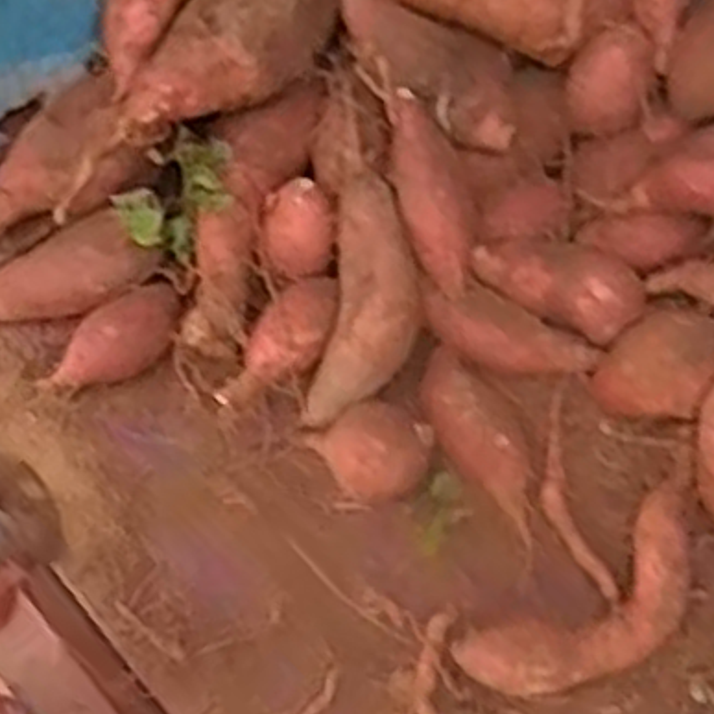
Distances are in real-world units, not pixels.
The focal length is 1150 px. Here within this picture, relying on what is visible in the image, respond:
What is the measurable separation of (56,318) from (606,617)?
1.176 feet

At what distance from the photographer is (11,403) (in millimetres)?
683

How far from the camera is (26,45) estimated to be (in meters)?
0.65

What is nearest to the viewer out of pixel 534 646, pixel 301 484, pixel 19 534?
pixel 19 534

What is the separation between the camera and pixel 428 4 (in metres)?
0.68

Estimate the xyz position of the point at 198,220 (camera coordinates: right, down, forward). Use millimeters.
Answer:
(-90, -77, 666)

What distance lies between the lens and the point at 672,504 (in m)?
0.63

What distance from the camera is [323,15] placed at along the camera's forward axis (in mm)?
661

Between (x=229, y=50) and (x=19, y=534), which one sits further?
(x=229, y=50)

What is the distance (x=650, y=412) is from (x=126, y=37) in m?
0.35

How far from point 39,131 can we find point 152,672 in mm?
314

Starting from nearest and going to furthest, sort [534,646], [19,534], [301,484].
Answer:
[19,534] < [534,646] < [301,484]

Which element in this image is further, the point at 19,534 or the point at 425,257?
the point at 425,257

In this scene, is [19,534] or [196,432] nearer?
[19,534]

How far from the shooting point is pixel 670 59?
2.065ft

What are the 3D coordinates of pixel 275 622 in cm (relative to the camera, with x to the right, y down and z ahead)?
(-4.4, 14.4, 61.7)

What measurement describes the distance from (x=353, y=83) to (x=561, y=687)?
35.6 cm

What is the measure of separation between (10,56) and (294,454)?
0.875ft

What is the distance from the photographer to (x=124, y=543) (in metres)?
0.64

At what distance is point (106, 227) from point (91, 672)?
0.25 metres

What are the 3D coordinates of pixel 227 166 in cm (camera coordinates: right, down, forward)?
(-7.4, -10.8, 67.3)

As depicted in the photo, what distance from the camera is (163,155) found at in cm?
66.9

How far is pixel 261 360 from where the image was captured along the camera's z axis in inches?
25.11
